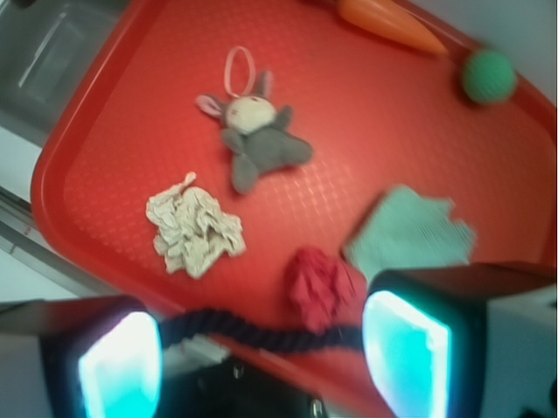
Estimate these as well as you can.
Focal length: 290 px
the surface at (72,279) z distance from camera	20.8 centimetres
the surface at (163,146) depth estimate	21.3 centimetres
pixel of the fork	no fork visible
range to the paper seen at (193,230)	19.9 centimetres
